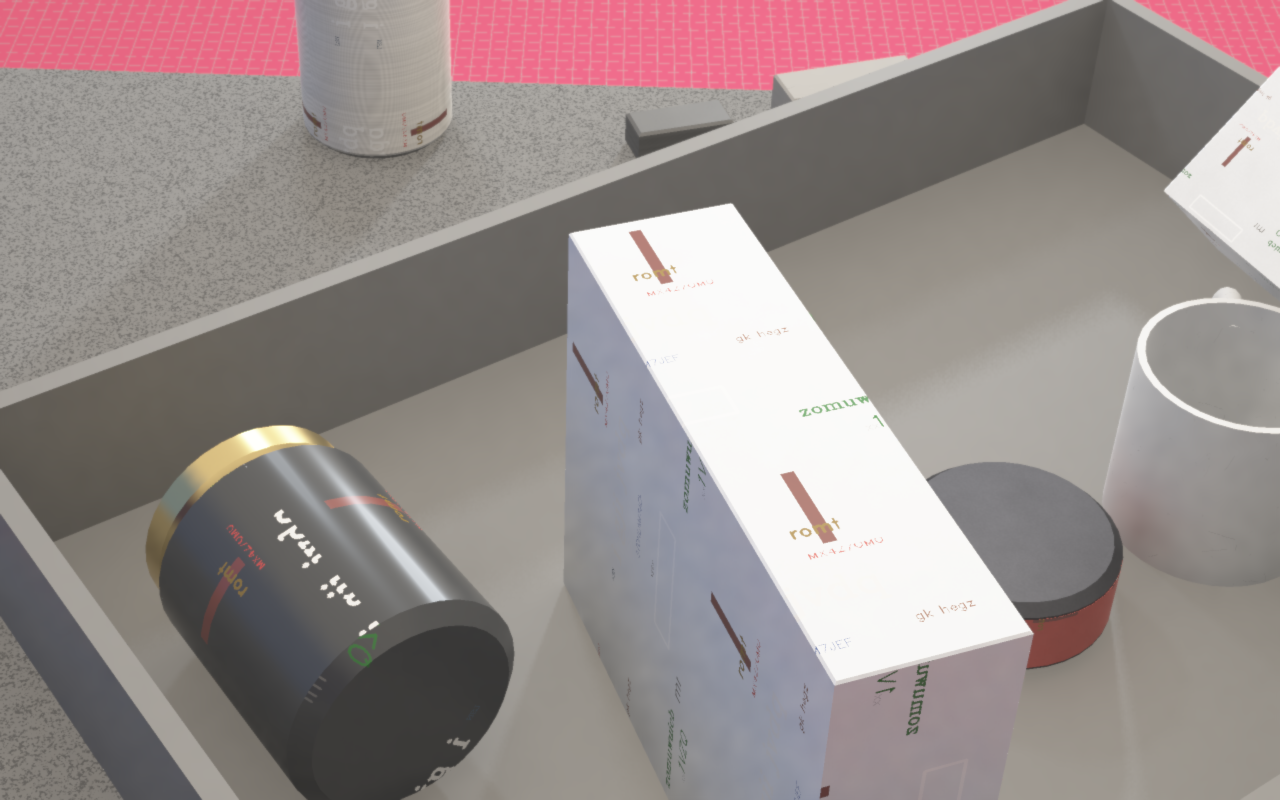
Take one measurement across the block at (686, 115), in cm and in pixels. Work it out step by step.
Real size ~ 5.3 cm
Opposite edges: (625, 138), (721, 103)
Size in pixels = sqrt((721 - 625)**2 + (138 - 103)**2) = 102 px
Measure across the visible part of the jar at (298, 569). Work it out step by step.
Real size ~ 13.9 cm
Opposite edges: (209, 450), (449, 770)
Size in pixels = sqrt((449 - 209)**2 + (770 - 450)**2) = 400 px
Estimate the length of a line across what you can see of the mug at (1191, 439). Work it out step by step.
Real size ~ 11.0 cm
Opposite edges: (1191, 301), (1191, 581)
Size in pixels = 581 - 301 = 280 px
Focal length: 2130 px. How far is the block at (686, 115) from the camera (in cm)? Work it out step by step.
Depth = focal length * real size / size in pixels = 2130 * 5.3 / 102 = 110.7 cm
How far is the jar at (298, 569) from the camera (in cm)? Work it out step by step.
Depth = focal length * real size / size in pixels = 2130 * 13.9 / 400 = 74.0 cm
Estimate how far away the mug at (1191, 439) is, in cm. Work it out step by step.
Depth = focal length * real size / size in pixels = 2130 * 11.0 / 280 = 83.7 cm
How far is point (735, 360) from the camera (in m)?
0.664
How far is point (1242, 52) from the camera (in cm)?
268.0
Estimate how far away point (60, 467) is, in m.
0.809
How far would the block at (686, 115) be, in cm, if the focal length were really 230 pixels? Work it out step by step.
Depth = focal length * real size / size in pixels = 230 * 5.3 / 102 = 12.0 cm
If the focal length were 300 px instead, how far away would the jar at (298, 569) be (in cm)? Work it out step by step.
Depth = focal length * real size / size in pixels = 300 * 13.9 / 400 = 10.4 cm
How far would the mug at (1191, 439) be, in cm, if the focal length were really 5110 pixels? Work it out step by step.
Depth = focal length * real size / size in pixels = 5110 * 11.0 / 280 = 200.8 cm
